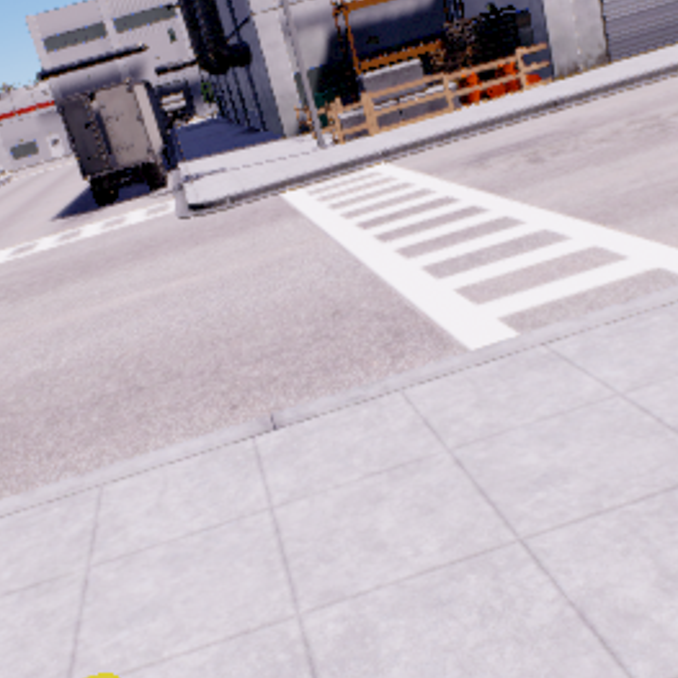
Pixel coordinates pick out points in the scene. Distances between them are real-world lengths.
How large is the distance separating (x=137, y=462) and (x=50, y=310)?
9194 mm

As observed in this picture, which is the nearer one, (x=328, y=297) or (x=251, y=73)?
(x=328, y=297)

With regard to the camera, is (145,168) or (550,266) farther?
(145,168)

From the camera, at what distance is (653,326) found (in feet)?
22.8

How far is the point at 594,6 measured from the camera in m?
26.9

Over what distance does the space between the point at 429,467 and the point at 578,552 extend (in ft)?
4.67

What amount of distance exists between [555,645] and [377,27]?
1290 inches

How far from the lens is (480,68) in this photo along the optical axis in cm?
2652

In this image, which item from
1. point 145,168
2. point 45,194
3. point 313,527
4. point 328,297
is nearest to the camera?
point 313,527

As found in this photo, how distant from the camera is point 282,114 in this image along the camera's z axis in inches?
1317

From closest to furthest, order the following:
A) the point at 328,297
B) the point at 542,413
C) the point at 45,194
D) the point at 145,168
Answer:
the point at 542,413, the point at 328,297, the point at 145,168, the point at 45,194

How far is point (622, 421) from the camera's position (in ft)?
18.4

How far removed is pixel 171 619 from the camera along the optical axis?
15.5ft

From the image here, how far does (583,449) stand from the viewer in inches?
212

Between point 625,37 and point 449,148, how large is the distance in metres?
10.5

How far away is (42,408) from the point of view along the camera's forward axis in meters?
9.86

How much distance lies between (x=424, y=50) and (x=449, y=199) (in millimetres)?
19003

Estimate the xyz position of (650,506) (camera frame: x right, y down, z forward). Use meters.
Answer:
(1.72, 0.93, 4.65)

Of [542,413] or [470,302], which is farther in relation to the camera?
[470,302]

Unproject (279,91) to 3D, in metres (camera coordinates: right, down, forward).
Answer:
(-2.44, -9.94, 33.17)

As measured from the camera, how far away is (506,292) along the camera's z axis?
9.54 metres

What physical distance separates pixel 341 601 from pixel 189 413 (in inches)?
169

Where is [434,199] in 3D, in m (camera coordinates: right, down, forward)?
(1.77, -2.61, 15.61)
